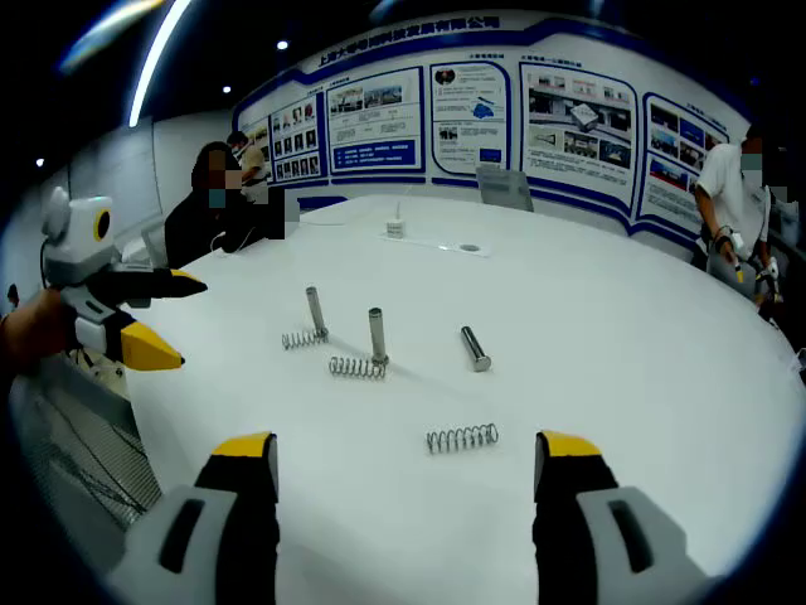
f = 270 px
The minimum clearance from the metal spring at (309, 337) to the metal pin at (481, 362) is 14.7 cm.
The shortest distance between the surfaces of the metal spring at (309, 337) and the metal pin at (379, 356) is 6.6 cm.
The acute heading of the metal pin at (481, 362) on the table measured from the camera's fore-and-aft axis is 11°.
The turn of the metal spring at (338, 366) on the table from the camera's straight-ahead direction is 88°.
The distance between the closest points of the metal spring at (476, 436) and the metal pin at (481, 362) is 6.2 cm.
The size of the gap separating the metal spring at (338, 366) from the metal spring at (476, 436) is 7.3 cm.
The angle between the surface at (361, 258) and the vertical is 90°.
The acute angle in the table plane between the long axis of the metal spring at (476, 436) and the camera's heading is 89°.
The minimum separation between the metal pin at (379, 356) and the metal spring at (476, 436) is 8.7 cm.
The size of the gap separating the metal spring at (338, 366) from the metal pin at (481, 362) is 8.1 cm.
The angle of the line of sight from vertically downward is 59°.
